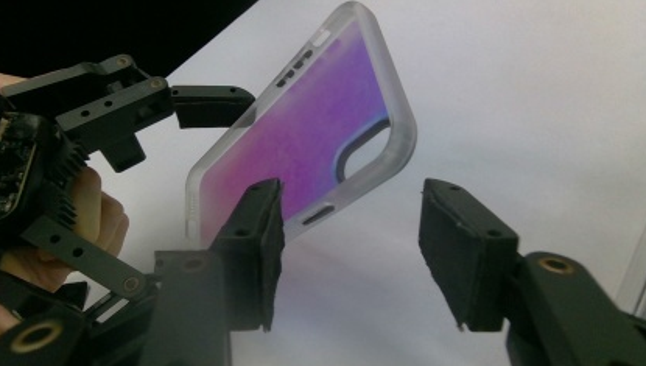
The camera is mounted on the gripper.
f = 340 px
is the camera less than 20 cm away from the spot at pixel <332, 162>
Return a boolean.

true

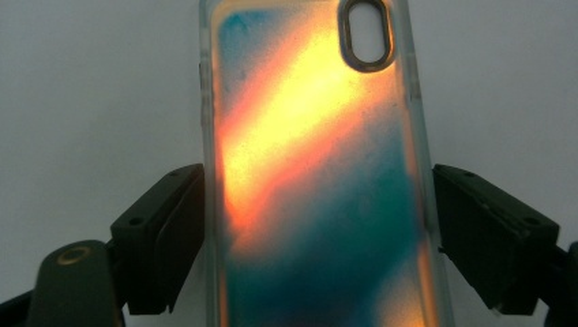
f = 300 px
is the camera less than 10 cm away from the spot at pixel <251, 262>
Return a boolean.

true

